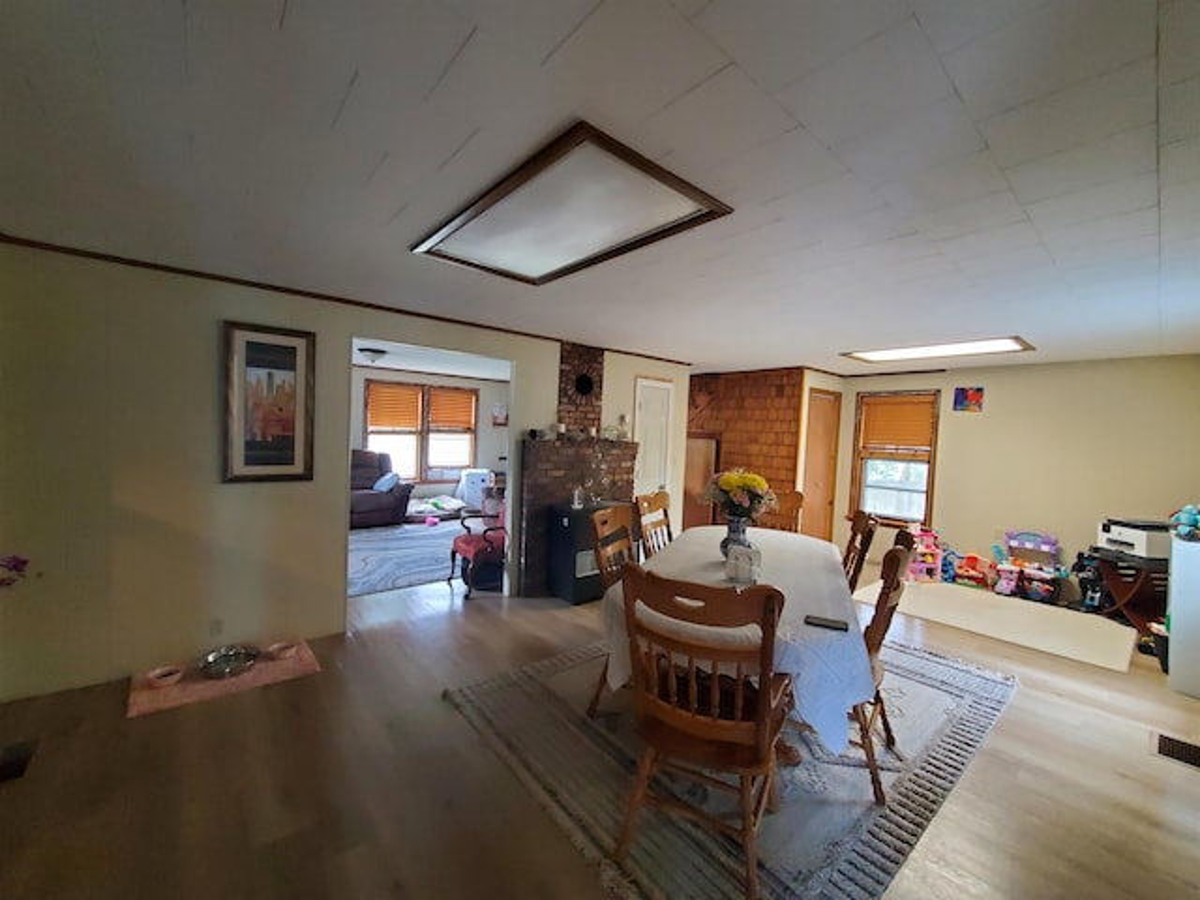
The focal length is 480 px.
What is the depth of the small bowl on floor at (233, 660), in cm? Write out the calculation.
Edges: (198, 666), (261, 655)
True size ≈ 37.7 cm
Size in pixels = √((261 − 198)² + (666 − 655)²) = 64 px
Depth = focal length × true size ÷ size in pixels = 480 × 37.7 ÷ 64 = 282.8 cm
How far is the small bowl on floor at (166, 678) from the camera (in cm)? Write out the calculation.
Edges: (146, 679), (183, 671)
True size ≈ 21.3 cm
Size in pixels = √((183 − 146)² + (679 − 671)²) = 38 px
Depth = focal length × true size ÷ size in pixels = 480 × 21.3 ÷ 38 = 269.1 cm
